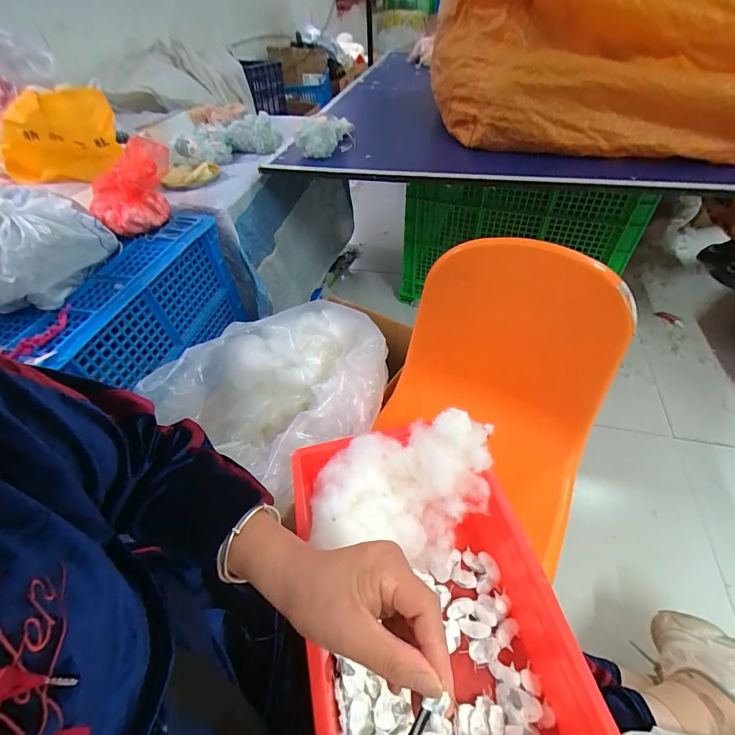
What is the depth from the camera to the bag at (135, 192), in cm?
67.8
